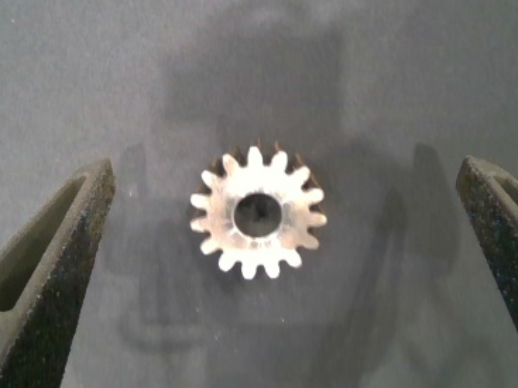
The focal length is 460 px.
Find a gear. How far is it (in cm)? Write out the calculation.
Position in the image: (257, 192)
Edge pixels: (258, 147), (258, 267)
Size in the image = 267 - 147 = 120 px
Actual size ≈ 4.2 cm
Depth = focal length × actual size / size in the image = 460 × 4.2 / 120 = 16.1 cm
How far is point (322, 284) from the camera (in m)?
0.17
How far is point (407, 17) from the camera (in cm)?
15.0
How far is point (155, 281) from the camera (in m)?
0.18
